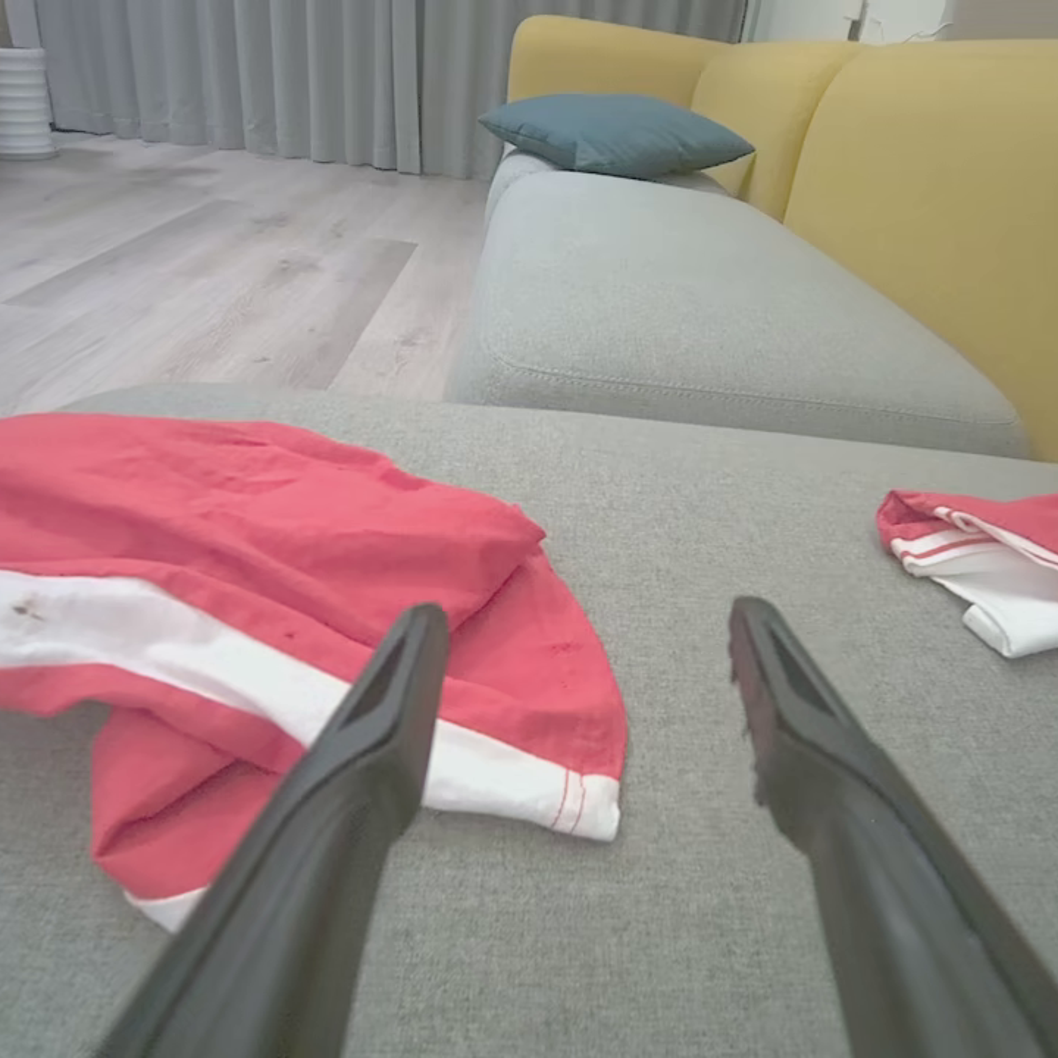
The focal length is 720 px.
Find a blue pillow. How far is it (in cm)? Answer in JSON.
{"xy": [638, 137], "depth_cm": 153.9}
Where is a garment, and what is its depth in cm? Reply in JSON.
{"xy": [168, 567], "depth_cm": 20.8}
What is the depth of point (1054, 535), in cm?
31.7
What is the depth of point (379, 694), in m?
0.086
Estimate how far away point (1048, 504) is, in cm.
34.2
